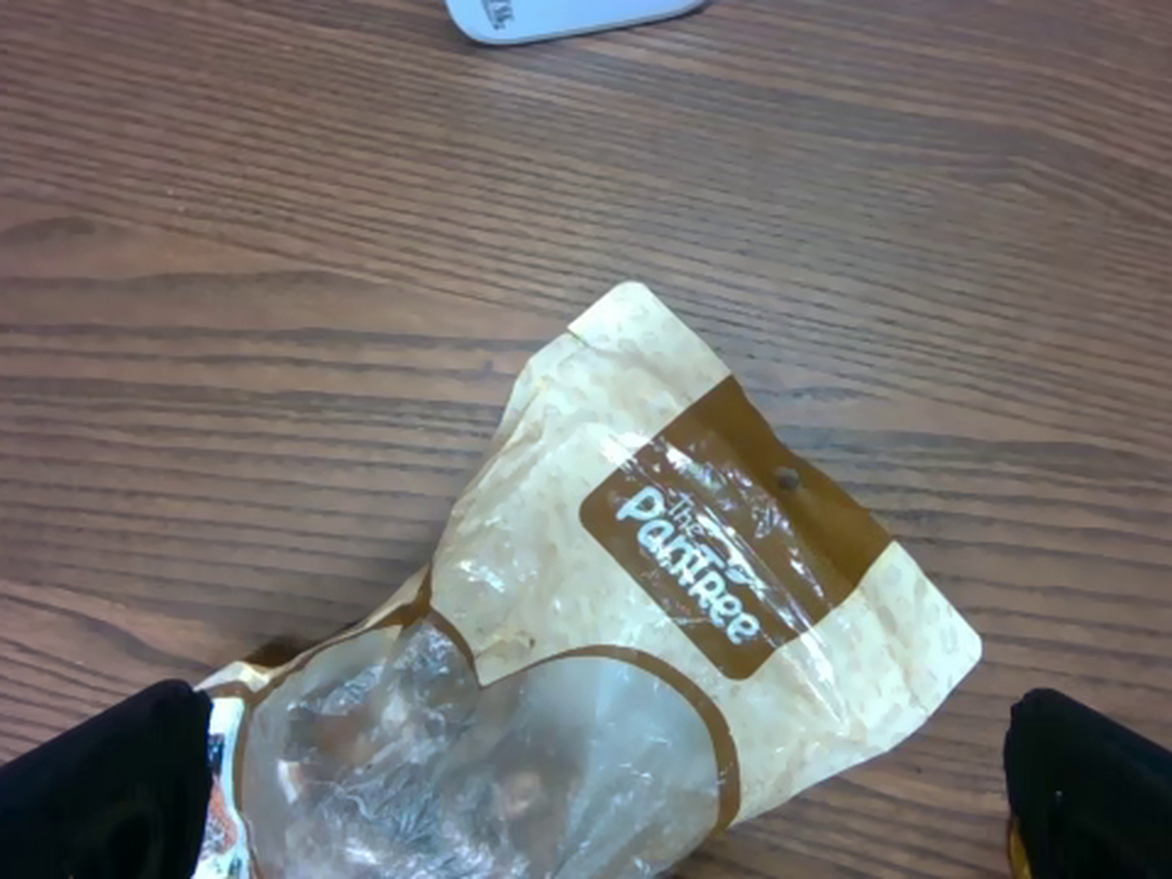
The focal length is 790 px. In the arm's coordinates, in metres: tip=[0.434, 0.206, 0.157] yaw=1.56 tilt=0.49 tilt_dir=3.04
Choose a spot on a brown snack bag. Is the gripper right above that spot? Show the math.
Brown snack bag: at (670, 636)
Going straight down, the gripper lands at: (607, 585)
Error right in the image ≈ 0.018 m
Error up in the image ≈ -0.015 m
Image right, in the arm's axes = (cos(yaw), sin(yaw)) = (cos(1.56), sin(1.56)) = (0.011, 1.000)
Image up, in the arm's axes = (-sin(yaw), cos(yaw)) = (-1.000, 0.011)
Move = error right × image right + error up × image up = 0.018 × (0.011, 1.000) + (-0.015) × (-1.000, 0.011) = (0.015, 0.018) m
Target = tip + move = (0.434, 0.206) + (0.015, 0.018) = (0.449, 0.224) m
Length of the move = √(0.015² + 0.018²) = 0.023 m
Lined up (within 0.02 m)? 0.023 ≥ 0.02, so no
